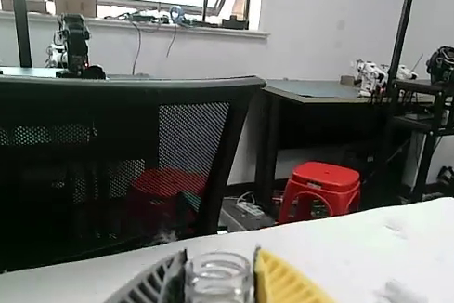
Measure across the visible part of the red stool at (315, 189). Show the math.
True span ≈ 31.4 cm
Edge pixels: (284, 194), (359, 183)
Span in the image = sqrt((359 - 284)^2 + (194 - 183)^2) = 76 px
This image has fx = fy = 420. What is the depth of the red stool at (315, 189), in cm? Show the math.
Distance = focal length * true span / span in the image = 420 * 31.4 / 76 = 173.5 cm
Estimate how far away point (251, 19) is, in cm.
232.3
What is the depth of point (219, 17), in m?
2.287
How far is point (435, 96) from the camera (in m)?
1.825
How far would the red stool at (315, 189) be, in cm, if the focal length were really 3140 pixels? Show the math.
Distance = focal length * true span / span in the image = 3140 * 31.4 / 76 = 1297.3 cm
